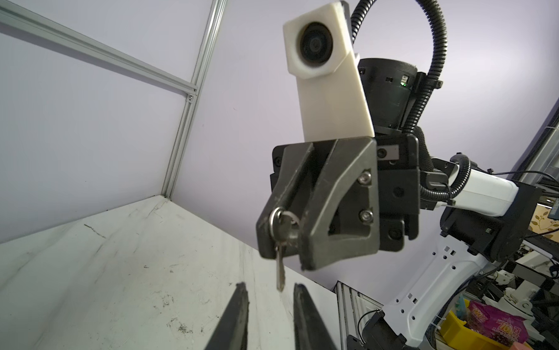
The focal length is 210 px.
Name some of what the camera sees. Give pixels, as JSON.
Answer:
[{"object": "small metal key", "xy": [280, 267]}]

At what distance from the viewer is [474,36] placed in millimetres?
588

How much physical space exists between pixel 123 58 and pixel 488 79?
0.932m

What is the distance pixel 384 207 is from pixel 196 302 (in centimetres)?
46.7

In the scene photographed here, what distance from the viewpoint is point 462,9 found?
1.915 feet

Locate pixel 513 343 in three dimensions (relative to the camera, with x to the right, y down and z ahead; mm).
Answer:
(706, 475, 659)

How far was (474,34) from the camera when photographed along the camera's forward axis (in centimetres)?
58.7

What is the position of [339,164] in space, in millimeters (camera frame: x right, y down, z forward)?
(31, -5, 114)

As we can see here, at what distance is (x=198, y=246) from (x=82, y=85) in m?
0.453

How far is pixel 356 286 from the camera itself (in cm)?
75.6

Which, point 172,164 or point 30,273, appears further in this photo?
point 172,164

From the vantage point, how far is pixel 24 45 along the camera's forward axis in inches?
13.35

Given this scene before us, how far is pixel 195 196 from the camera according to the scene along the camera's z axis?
32.51 inches

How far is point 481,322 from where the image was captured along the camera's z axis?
694 mm

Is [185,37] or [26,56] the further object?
[185,37]

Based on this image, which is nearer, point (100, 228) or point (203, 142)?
point (100, 228)

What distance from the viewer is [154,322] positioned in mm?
384

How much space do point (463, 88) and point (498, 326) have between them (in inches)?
27.28
